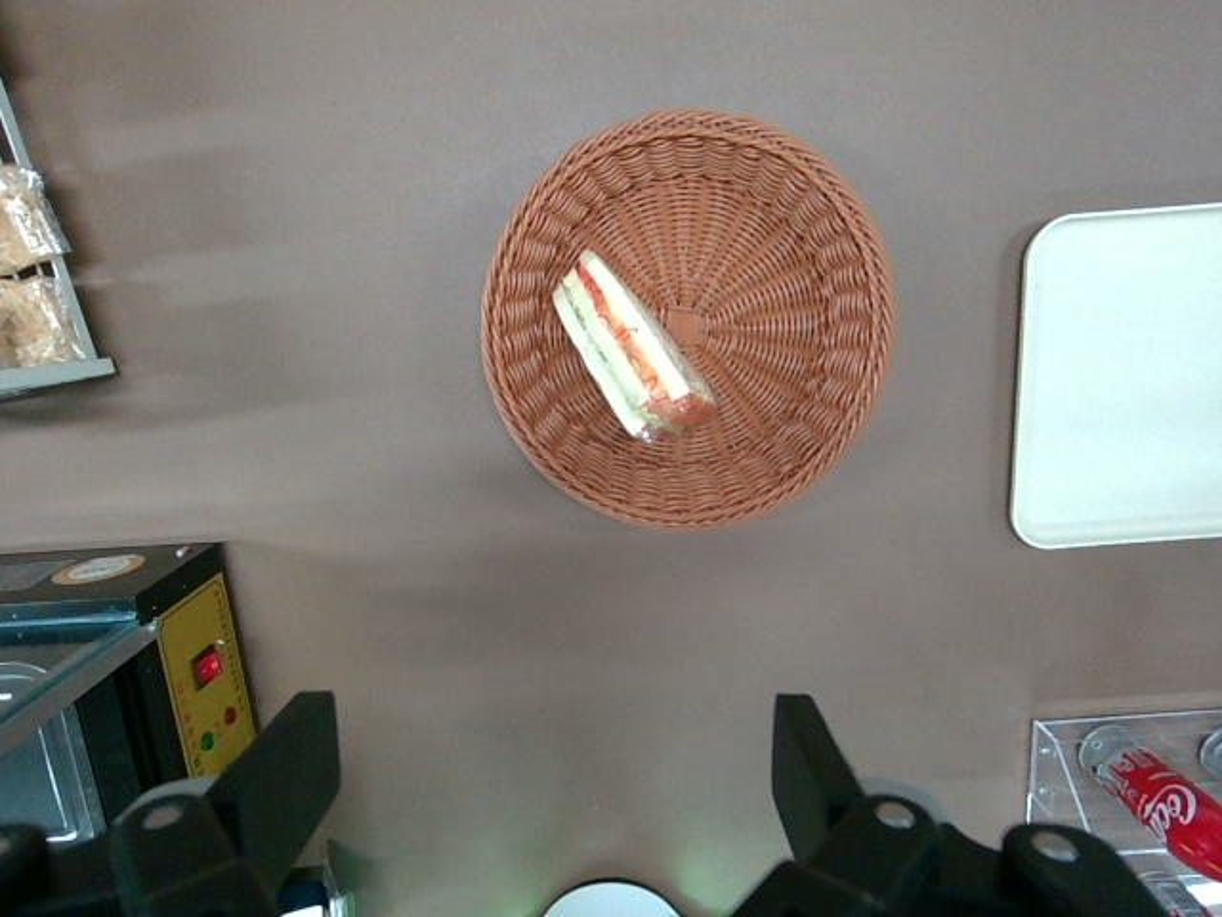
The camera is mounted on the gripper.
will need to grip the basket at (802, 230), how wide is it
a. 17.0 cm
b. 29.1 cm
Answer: b
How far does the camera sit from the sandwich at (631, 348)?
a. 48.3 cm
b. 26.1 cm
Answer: a
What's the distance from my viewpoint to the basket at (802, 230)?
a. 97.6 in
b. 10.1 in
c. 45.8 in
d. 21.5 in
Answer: d
